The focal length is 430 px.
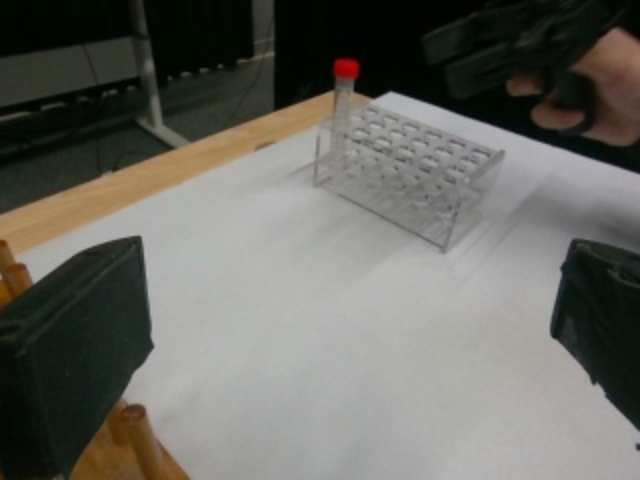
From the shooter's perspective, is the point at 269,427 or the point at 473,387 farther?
the point at 473,387

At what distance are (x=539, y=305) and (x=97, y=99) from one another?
7.084 feet

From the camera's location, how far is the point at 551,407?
272 mm

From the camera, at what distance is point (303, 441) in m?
0.24

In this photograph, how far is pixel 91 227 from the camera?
0.37 metres

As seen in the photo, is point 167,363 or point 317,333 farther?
point 317,333

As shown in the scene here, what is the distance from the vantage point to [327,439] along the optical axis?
243mm

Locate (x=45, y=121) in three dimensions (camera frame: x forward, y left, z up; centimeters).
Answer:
(180.2, 117.2, 50.7)

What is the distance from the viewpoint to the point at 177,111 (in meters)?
2.00

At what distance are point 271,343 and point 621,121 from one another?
309 millimetres

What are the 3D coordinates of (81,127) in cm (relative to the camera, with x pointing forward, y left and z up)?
(179.1, 100.9, 47.7)

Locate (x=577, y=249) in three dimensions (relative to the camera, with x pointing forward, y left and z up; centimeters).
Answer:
(8.4, -4.9, -0.2)

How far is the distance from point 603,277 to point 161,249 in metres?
0.33

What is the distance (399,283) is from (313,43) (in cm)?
132.9

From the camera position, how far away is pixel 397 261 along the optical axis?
0.37m

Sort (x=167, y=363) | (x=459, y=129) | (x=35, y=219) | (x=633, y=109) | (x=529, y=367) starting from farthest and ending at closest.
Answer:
(x=459, y=129)
(x=35, y=219)
(x=633, y=109)
(x=529, y=367)
(x=167, y=363)

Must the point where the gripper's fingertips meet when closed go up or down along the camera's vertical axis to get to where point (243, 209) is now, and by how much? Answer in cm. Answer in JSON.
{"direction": "up", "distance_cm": 3.6}

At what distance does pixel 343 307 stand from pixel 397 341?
0.05 metres

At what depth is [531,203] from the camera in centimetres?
46.1

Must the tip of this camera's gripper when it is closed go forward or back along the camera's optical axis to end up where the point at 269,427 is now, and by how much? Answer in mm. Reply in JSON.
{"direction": "forward", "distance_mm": 132}

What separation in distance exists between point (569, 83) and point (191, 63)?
2.29 meters

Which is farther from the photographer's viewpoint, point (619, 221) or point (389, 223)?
point (619, 221)

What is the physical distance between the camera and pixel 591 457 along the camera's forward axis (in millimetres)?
249

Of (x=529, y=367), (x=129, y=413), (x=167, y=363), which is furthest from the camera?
(x=529, y=367)

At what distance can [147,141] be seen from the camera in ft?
5.68

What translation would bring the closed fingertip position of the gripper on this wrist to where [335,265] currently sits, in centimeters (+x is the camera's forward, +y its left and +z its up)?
(24.6, -0.4, -1.4)

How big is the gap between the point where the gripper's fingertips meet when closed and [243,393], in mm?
179
